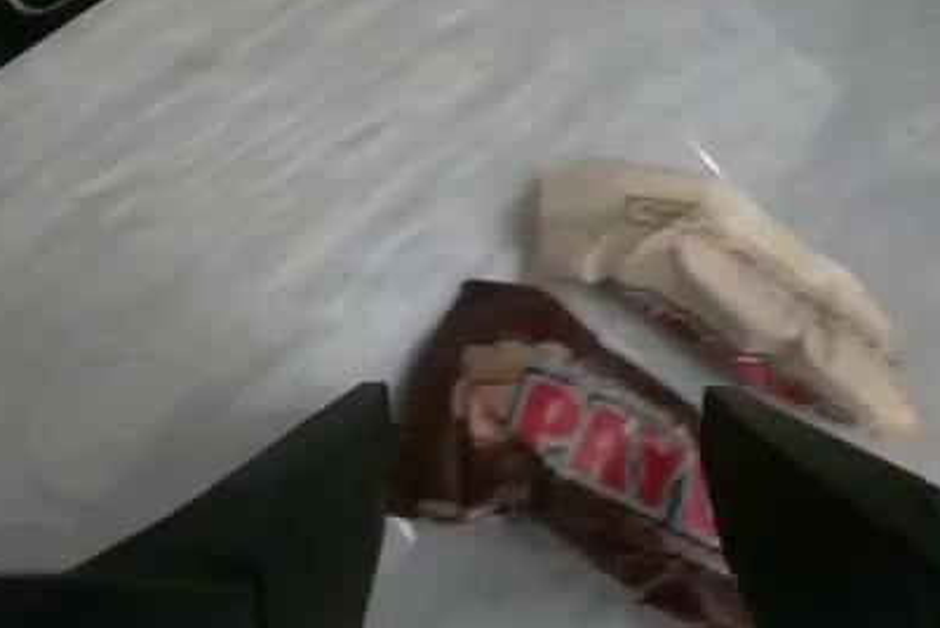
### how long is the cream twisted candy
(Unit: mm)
74

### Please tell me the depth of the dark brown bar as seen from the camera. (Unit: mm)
111

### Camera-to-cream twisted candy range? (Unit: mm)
130

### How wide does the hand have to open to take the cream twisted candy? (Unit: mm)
26

